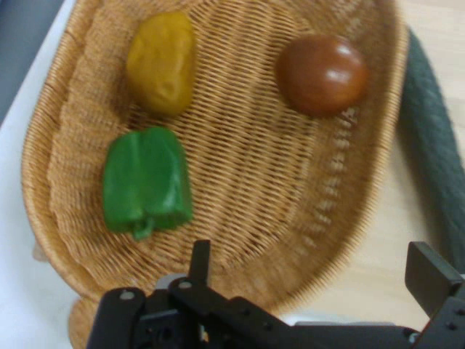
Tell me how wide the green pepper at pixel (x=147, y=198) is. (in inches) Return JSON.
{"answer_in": 2.5}

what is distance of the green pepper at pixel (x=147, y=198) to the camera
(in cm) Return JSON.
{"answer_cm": 32.3}

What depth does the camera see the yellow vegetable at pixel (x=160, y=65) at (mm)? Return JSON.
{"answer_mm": 358}

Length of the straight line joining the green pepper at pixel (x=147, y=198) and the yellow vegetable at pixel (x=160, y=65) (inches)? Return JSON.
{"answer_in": 4.4}

